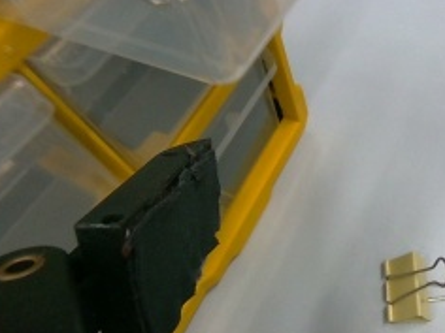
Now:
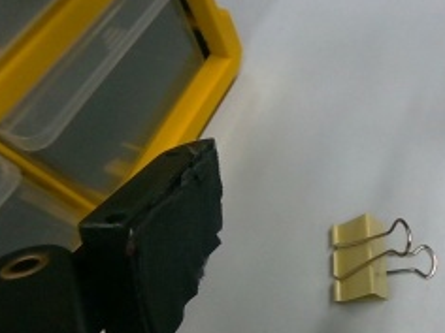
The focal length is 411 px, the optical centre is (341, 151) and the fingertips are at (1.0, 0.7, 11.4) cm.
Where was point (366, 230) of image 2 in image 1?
[413, 265]
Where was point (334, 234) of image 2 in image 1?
[386, 267]
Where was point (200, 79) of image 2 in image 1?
[276, 139]
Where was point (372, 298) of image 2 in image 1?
[418, 319]
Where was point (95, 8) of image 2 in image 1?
[220, 100]
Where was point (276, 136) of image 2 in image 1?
[334, 184]
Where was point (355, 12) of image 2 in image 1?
[397, 78]
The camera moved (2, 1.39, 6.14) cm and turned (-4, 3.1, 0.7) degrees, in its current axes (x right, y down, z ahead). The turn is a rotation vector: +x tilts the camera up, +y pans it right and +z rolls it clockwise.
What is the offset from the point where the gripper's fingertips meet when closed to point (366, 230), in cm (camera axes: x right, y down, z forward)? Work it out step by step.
In image 1: (413, 265)
Lens distortion: small
Without the rotation = (413, 265) rotated by (4, -3.1, -0.7) degrees = (390, 233)
Parallax in x = 390 - 366 = 24 px
Pixels from centre = 390 - 341 = 49 px
Depth = (focal length * move right - pixels from centre * move ahead) / parallax = (411 * 2 - 49 * 6.14) / 24 = (822 - 300.86) / 24 = 521.14 / 24 = 21.7 cm
Right of the camera = (x - centre x) * depth / focal length = (366 - 341) * 21.7 / 411 = 1.3 cm
Down from the camera = (y - centre y) * depth / focal length = (230 - 151) * 21.7 / 411 = 4.2 cm
From the fingertips = (right, down, depth) - fingertips = (1.3, 4.2, 21.7) - (1.0, 0.7, 11.4) = (0.3, 3.5, 10.3) cm
Between the fingers? no
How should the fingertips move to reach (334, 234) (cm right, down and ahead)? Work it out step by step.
In image 1: (386, 267)
Lens distortion: small
Without the rotation = (386, 267) rotated by (4, -3.1, -0.7) degrees = (364, 236)
Parallax in x = 364 - 334 = 30 px
Pixels from centre = 364 - 341 = 23 px
Depth = (focal length * move right - pixels from centre * move ahead) / parallax = (411 * 2 - 23 * 6.14) / 30 = (822 - 141.22) / 30 = 680.78 / 30 = 22.7 cm
Right of the camera = (x - centre x) * depth / focal length = (334 - 341) * 22.7 / 411 = -0.4 cm
Down from the camera = (y - centre y) * depth / focal length = (234 - 151) * 22.7 / 411 = 4.6 cm
From the fingertips = (right, down, depth) - fingertips = (-0.4, 4.6, 22.7) - (1.0, 0.7, 11.4) = (-1.4, 3.9, 11.3) cm
Between the fingers? no
